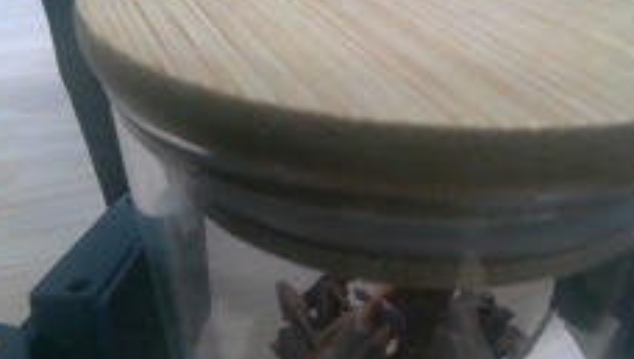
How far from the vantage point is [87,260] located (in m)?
0.076

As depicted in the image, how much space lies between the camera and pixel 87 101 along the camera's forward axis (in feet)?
0.726

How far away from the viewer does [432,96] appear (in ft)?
0.142

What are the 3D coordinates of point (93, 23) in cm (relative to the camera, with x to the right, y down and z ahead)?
(-2.0, -1.4, 5.5)

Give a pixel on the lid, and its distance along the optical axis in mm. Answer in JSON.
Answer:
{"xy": [437, 59], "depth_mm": 48}

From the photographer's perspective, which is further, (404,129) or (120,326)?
(120,326)

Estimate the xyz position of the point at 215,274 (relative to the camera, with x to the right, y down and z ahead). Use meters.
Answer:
(-0.010, 0.009, 0.059)

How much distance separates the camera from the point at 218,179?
49 millimetres

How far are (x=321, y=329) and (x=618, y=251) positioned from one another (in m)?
0.028

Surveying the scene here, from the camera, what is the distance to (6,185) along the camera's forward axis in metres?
0.286

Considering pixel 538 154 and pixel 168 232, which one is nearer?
pixel 538 154

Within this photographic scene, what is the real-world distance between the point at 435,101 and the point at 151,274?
0.158ft

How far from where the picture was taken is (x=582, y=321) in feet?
0.192

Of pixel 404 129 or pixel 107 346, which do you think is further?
pixel 107 346

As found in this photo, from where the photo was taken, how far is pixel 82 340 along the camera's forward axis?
7.0 cm

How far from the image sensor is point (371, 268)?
0.049 metres
